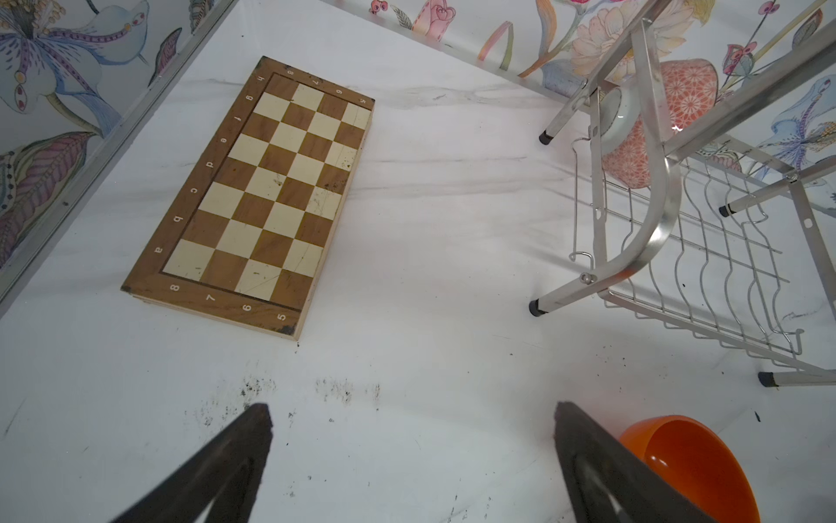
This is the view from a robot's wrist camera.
compared to the glossy orange bowl located at (675, 443), the brown-and-cream chessboard located at (230, 262) is more to the left in this shot.
The vertical direction in the picture that takes the glossy orange bowl located at (675, 443) to the brown-and-cream chessboard located at (230, 262) is up.
